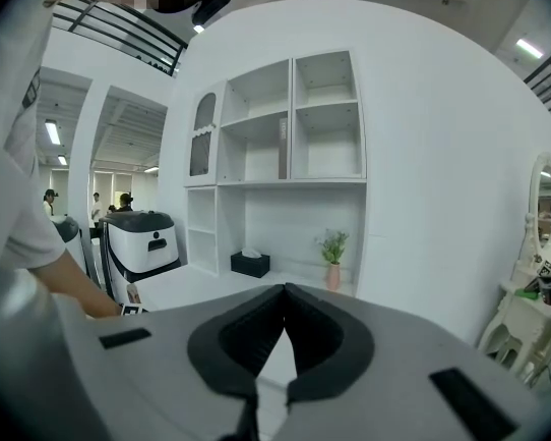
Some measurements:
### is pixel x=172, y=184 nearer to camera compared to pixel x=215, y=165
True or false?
False

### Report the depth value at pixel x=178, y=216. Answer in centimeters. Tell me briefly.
Pixel x=178, y=216 has a depth from the camera of 136.3 centimetres.

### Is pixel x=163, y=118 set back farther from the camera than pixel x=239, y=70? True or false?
True

